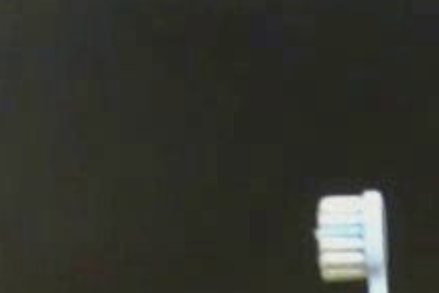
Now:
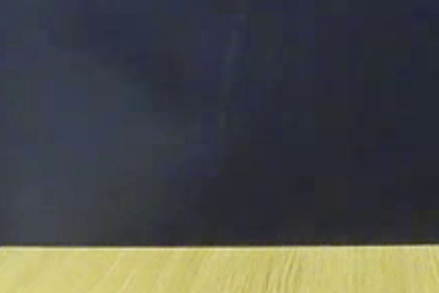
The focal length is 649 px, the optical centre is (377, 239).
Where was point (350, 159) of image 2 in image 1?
[103, 291]
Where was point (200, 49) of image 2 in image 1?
out of view
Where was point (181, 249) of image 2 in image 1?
out of view
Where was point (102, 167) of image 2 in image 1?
out of view
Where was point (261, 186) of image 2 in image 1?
out of view
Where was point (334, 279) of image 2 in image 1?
out of view
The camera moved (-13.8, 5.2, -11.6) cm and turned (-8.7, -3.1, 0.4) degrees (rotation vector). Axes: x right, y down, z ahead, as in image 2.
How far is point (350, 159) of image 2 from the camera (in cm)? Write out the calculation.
Same point in image 1: (103, 291)
Lens distortion: too large to triangulate
Estimated depth: about 53.3 cm
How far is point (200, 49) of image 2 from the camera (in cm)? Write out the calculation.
Same point in image 1: out of view, so can't triangulate
Estimated depth: about 47.1 cm
